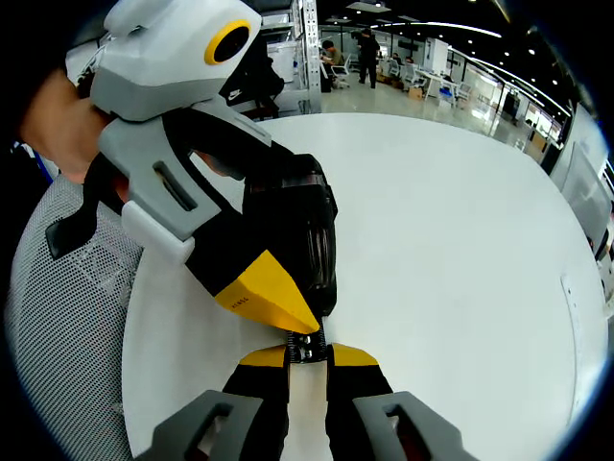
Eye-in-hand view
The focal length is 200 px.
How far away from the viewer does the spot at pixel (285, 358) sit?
3.3 in

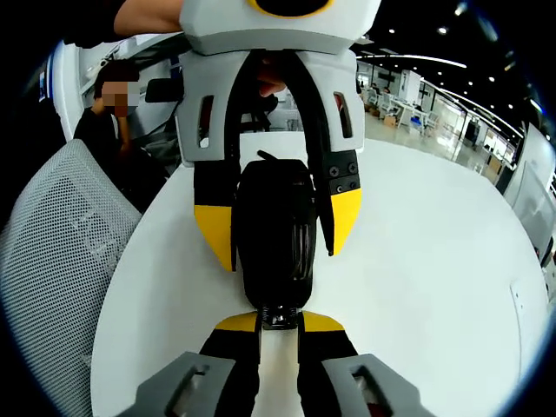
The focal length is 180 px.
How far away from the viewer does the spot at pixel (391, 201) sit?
8.3 in

